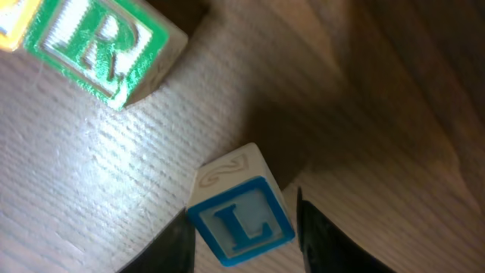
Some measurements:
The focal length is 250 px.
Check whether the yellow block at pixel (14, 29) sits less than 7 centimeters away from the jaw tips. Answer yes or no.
no
